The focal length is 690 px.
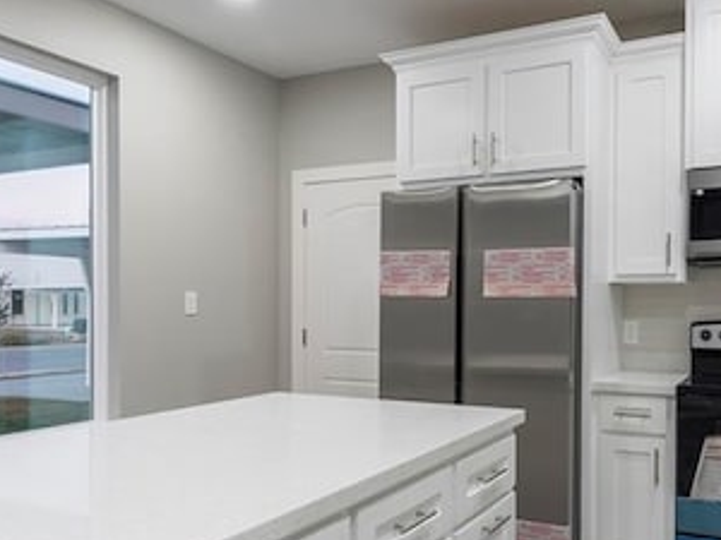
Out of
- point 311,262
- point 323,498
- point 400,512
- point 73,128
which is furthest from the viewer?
point 311,262

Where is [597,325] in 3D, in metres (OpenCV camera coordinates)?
(1.07, 0.25, 2.97)

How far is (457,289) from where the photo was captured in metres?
3.16

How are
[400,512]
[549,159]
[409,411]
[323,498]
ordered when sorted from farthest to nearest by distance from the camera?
[549,159] > [409,411] > [400,512] > [323,498]

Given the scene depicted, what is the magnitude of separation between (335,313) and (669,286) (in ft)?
6.63

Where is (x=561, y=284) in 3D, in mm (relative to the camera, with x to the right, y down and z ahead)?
(875, 65, 2875)

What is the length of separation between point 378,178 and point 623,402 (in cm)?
208

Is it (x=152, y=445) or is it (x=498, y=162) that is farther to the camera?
(x=498, y=162)

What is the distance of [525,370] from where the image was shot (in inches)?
116

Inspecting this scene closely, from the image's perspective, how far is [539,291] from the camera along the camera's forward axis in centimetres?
292

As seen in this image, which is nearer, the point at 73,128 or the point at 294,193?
the point at 73,128

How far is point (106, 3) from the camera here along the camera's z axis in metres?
3.65

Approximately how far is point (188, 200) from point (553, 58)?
214 cm

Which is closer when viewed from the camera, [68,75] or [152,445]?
[152,445]

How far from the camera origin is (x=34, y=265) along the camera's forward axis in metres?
3.48

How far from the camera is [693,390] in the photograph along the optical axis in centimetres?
260

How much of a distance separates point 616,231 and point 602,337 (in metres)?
0.50

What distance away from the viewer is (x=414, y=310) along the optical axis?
3.26 meters

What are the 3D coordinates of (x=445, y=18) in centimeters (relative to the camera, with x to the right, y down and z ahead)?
(46, -129, 361)

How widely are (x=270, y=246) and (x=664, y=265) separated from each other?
2560 millimetres

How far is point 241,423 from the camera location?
1855 millimetres

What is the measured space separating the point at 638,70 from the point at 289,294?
2552 millimetres

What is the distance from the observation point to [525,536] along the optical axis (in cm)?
287
